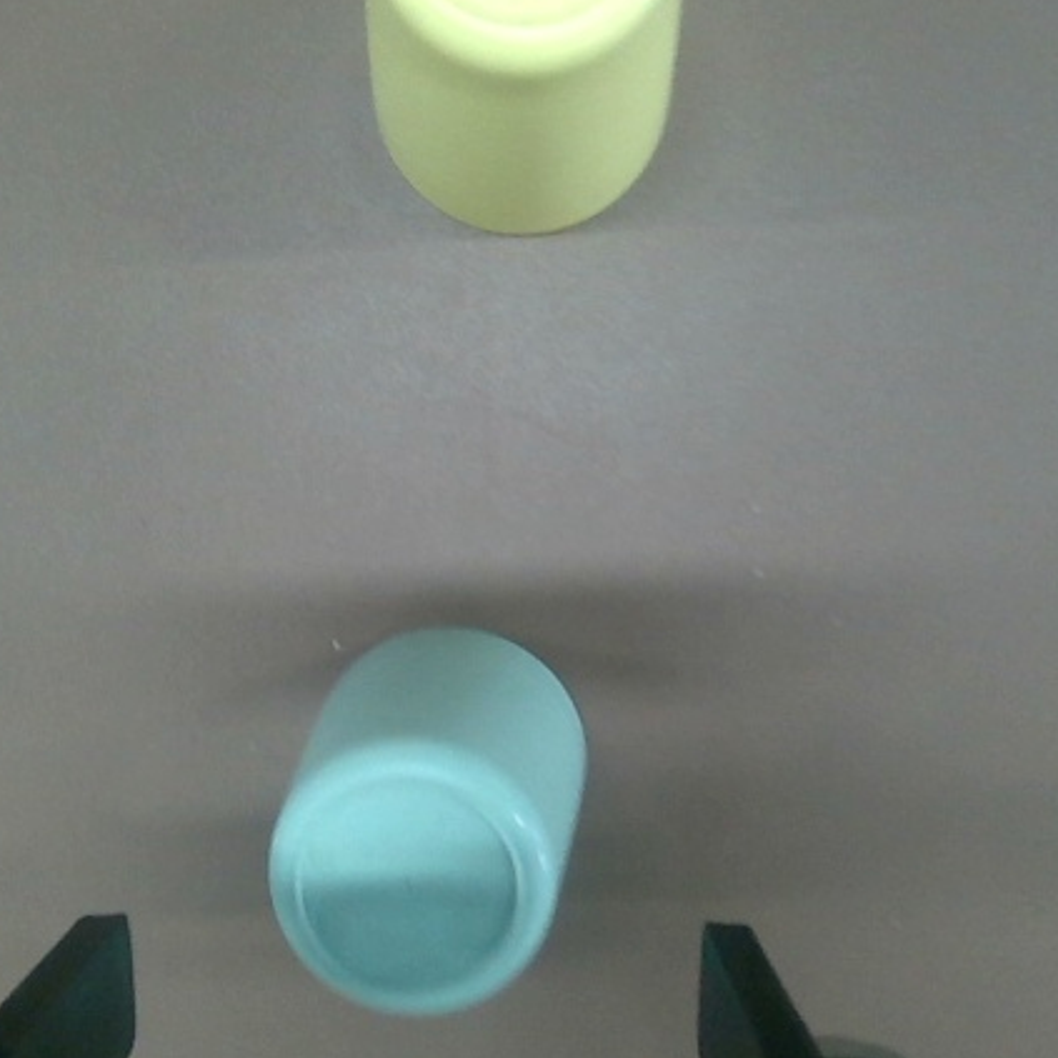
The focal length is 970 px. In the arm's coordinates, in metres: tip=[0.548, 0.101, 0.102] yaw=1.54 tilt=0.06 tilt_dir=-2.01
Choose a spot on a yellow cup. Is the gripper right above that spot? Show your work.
Yellow cup: pixel (523, 101)
Where the gripper would land: (436, 901)
Error right in the image ≈ 0.017 m
Error up in the image ≈ 0.150 m
Image right, in the arm's axes = (cos(yaw), sin(yaw)) = (cos(1.54), sin(1.54)) = (0.031, 1.000)
Image up, in the arm's axes = (-sin(yaw), cos(yaw)) = (-1.000, 0.031)
Move = error right * image right + error up * image up = 0.017 * (0.031, 1.000) + 0.150 * (-1.000, 0.031) = (-0.149, 0.022) m
Target = tip + move = (0.548, 0.101) + (-0.149, 0.022) = (0.399, 0.123) m
Length of the move = sqrt((-0.149)^2 + 0.022^2) = 0.151 m
Lined up (within 0.02 m)? 0.151 >= 0.02, so no
